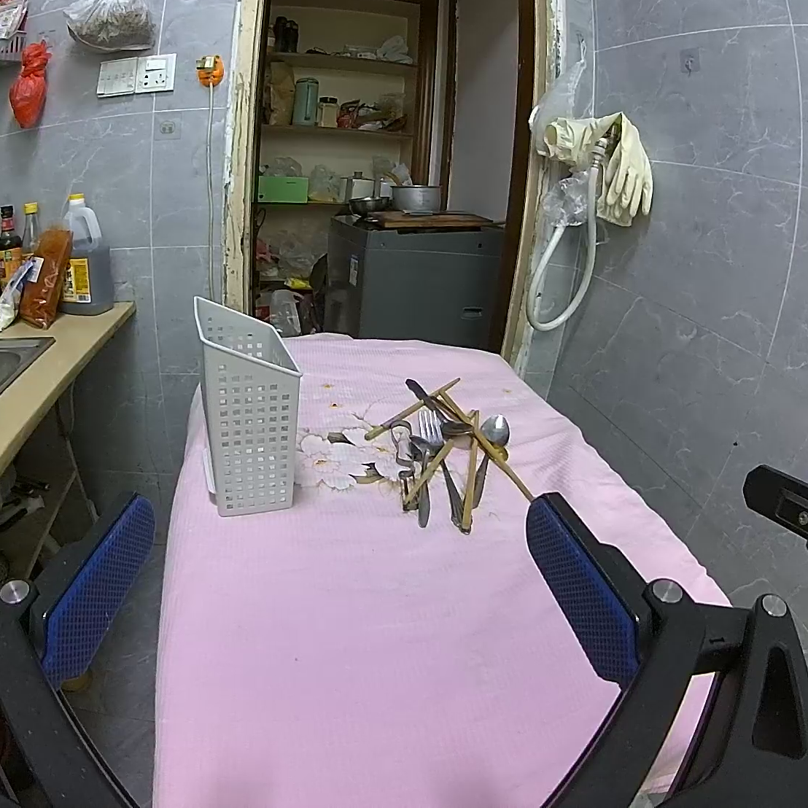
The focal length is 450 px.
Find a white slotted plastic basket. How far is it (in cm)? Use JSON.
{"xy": [248, 368], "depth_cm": 32.0}
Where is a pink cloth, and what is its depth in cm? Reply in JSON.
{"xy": [346, 655], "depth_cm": 25.7}
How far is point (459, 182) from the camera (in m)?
1.786
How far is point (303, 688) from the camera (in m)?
0.230
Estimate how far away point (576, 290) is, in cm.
99.6
